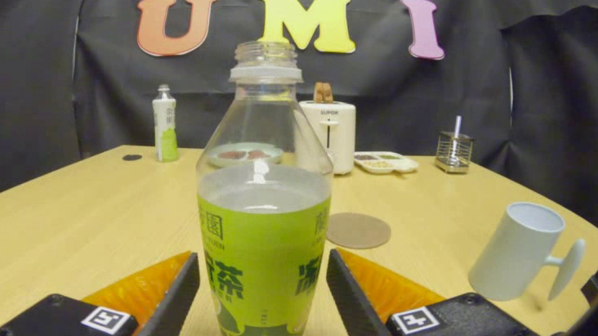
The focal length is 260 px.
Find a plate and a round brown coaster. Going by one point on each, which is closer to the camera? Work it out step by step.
Plate: at (229, 154), depth ≈ 10.3 cm
Round brown coaster: at (356, 230), depth ≈ 29.1 cm
Depths: 10.3 < 29.1
Closer: plate
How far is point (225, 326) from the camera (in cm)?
10.9
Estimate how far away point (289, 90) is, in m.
0.11
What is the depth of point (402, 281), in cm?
9.7
